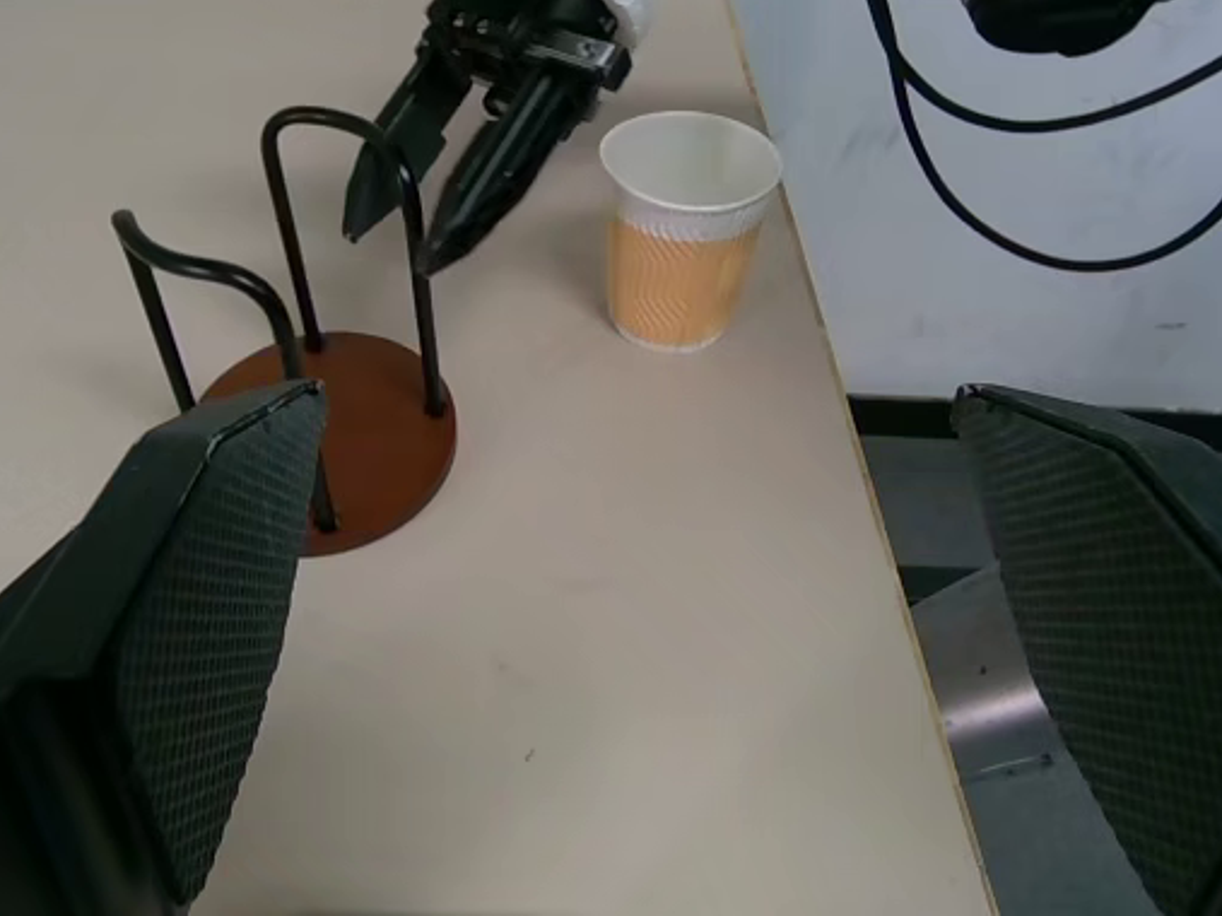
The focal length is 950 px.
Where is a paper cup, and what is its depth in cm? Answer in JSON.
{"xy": [695, 174], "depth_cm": 42.1}
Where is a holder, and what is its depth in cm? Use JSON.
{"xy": [389, 439], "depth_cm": 36.7}
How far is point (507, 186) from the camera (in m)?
0.313
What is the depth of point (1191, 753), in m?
0.067
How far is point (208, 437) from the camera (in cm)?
7.8
